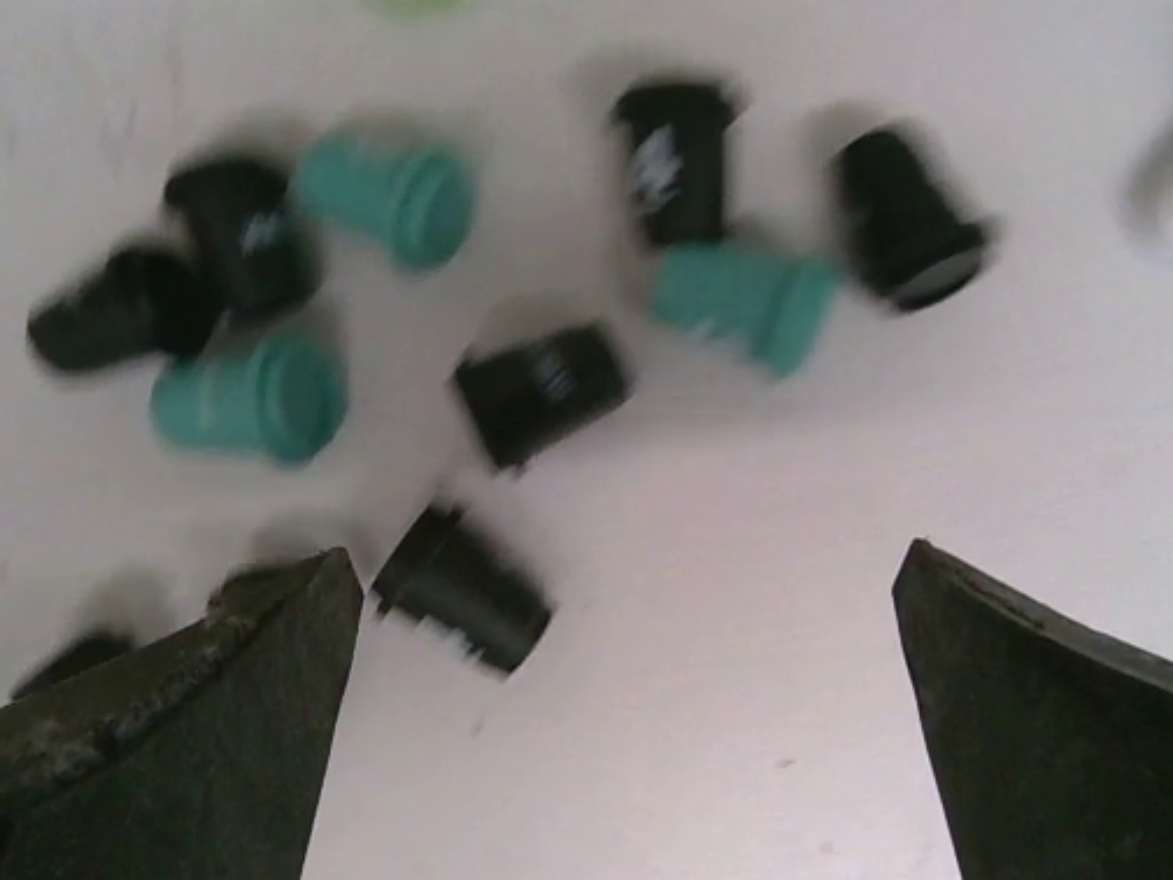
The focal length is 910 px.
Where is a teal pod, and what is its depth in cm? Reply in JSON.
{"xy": [750, 294], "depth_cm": 23.1}
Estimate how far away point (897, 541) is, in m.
0.251
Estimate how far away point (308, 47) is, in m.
0.279
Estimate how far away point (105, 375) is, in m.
0.274
